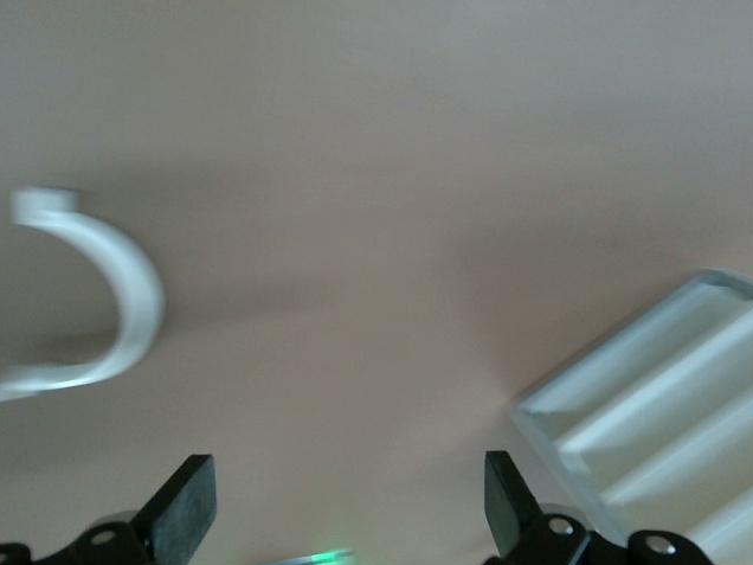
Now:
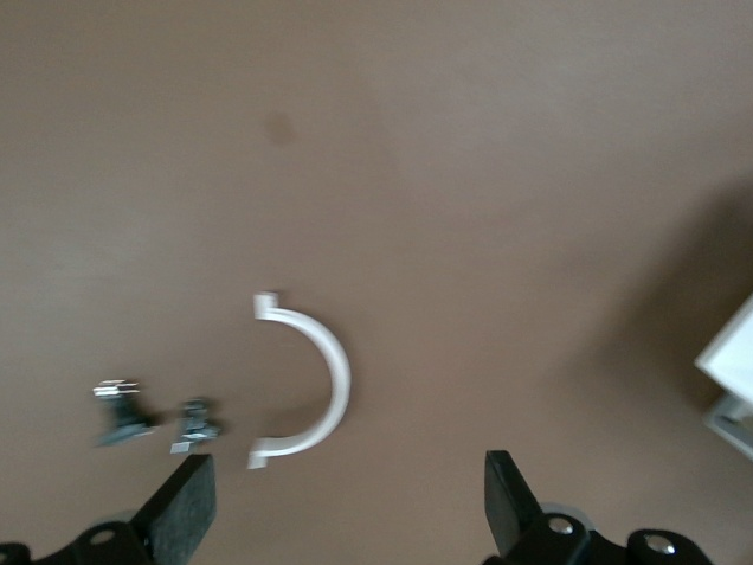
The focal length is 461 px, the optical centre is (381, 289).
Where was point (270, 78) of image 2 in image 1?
out of view
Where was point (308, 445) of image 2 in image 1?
[95, 379]
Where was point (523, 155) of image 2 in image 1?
[411, 102]
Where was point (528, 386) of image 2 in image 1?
[359, 352]
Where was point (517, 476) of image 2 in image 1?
on the gripper
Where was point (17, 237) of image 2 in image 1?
out of view
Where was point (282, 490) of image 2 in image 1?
[58, 421]
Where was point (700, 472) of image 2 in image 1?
[496, 447]
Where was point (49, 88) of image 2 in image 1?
out of view
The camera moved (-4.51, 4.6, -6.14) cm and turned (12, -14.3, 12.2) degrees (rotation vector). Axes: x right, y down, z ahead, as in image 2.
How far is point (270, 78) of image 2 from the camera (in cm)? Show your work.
Same point in image 1: out of view, so can't triangulate
Estimated depth: about 44.5 cm
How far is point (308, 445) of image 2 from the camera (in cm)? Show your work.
Same point in image 1: (95, 379)
Lens distortion: small
With the camera's turn undone = (95, 379) rotated by (-12, 14.3, -12.2) degrees = (254, 515)
Disparity in y = 515 - 445 = 70 px
Pixels from centre = 515 - 289 = 226 px
Depth = (focal length * move down - pixels from centre * move ahead) / disparity = (461 * 4.6 - 226 * (-6.14)) / 70 = (2120.6 - (-1387.64)) / 70 = 3508.24 / 70 = 50.1 cm
